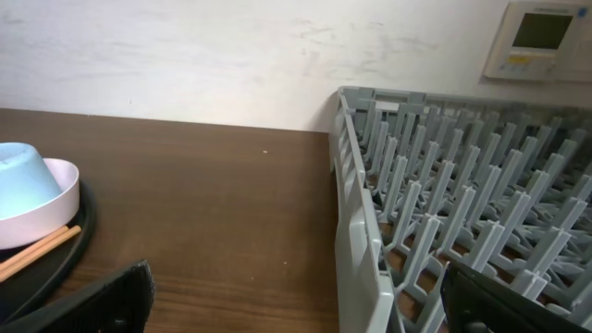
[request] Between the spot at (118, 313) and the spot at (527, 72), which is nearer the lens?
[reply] spot at (118, 313)
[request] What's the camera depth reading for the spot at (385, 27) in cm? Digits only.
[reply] 53.1
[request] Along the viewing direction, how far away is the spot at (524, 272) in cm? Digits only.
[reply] 21.5
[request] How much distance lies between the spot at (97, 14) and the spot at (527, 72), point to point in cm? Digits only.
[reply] 79.8
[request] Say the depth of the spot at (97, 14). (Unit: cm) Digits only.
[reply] 53.0
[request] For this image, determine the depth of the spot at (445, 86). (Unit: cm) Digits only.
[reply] 58.1
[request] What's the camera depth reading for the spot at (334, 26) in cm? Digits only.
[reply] 53.3
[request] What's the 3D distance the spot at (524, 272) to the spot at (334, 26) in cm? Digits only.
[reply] 46.4
